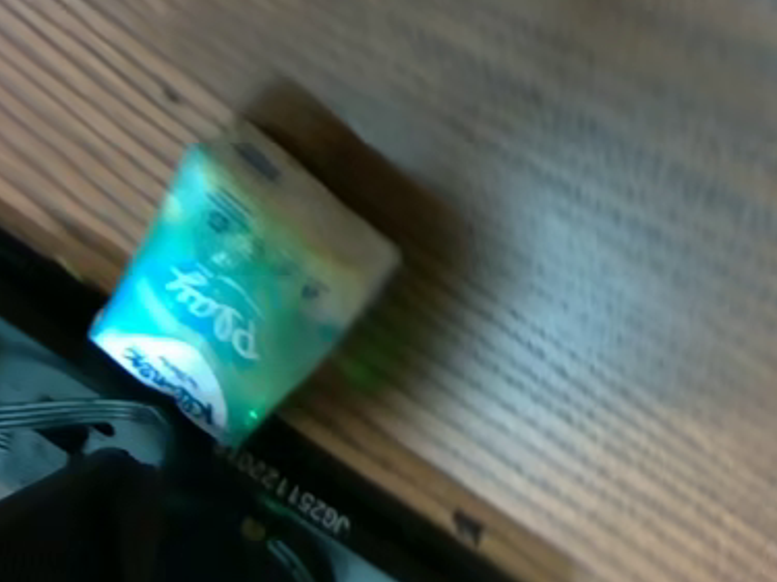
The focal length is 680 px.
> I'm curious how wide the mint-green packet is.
49 mm.
